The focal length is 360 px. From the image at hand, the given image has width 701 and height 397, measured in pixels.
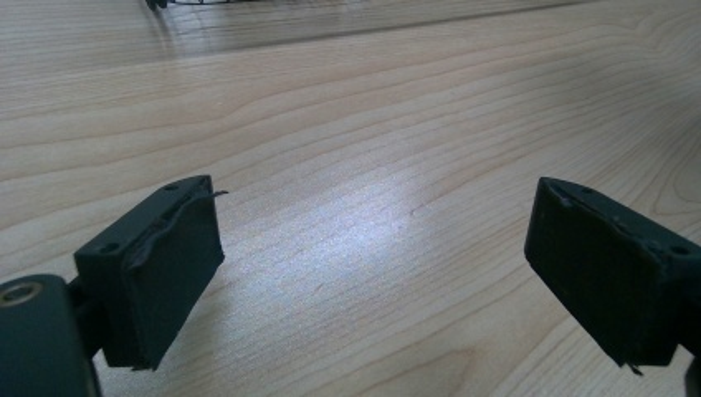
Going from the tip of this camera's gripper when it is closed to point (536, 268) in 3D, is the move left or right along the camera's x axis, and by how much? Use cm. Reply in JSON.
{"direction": "right", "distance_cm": 4.0}

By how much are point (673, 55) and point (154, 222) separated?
41.0 cm

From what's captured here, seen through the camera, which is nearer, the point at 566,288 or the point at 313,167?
the point at 566,288

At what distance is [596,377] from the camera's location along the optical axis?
0.132 metres

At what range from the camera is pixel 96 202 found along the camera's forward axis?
0.391 feet

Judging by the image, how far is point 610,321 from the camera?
0.071 m

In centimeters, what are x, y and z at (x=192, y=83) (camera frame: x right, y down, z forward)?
(-6.8, -5.0, 15.5)

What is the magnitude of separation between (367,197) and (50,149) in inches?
4.55

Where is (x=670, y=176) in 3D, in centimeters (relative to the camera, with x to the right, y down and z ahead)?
(18.9, -1.3, 21.0)

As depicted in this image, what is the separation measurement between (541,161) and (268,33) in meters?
0.156

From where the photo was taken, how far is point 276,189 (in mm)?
139

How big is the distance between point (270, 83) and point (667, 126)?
259 mm

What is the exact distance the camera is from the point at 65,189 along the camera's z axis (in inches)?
4.67

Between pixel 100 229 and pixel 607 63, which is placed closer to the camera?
pixel 100 229

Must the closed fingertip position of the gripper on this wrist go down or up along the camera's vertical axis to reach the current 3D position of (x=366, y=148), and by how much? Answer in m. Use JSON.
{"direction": "up", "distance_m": 0.030}

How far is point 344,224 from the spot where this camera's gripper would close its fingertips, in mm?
28

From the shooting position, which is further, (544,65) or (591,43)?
(591,43)

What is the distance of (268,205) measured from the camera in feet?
0.442

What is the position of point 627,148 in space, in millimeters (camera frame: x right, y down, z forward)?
(166, -30, 214)

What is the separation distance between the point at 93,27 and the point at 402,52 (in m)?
0.151

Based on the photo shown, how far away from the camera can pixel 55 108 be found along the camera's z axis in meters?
0.132

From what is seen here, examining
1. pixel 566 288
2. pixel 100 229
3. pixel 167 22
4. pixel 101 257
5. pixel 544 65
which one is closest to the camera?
pixel 101 257

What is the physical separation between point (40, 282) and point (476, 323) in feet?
0.414

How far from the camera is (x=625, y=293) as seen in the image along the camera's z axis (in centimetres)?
6.7

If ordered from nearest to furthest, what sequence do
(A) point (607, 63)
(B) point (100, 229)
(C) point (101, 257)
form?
(C) point (101, 257) < (B) point (100, 229) < (A) point (607, 63)

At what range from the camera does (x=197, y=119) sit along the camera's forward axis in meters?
0.146

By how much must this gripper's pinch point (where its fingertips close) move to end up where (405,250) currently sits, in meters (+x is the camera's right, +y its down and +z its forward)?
(0.012, 0.013, 0.026)
